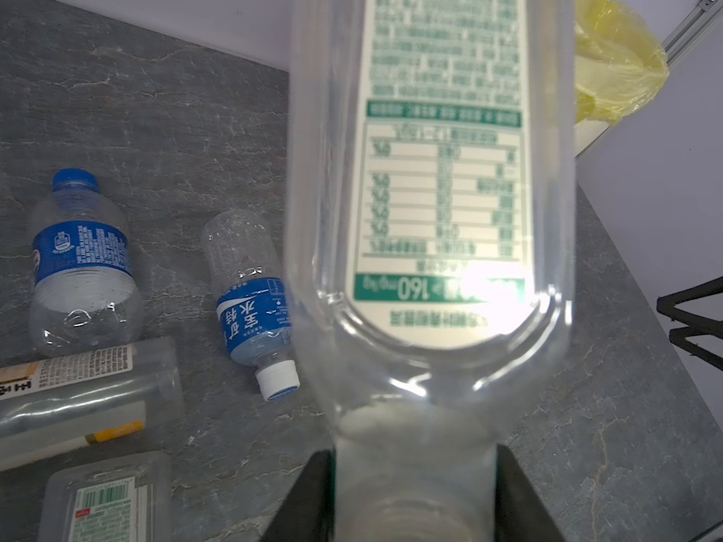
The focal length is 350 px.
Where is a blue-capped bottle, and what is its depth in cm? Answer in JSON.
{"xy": [86, 313], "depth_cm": 24.0}
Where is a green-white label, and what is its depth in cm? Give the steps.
Position in the image: (438, 266)
Opposite edges: (355, 155), (529, 155)
Size in the image = 529 − 355 = 174 px
Real size ≈ 3.2 cm
Depth = focal length × real size / size in the image = 350 × 3.2 / 174 = 6.4 cm
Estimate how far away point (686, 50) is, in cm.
70.9
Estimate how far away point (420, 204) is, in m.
0.061
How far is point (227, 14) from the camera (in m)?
0.526
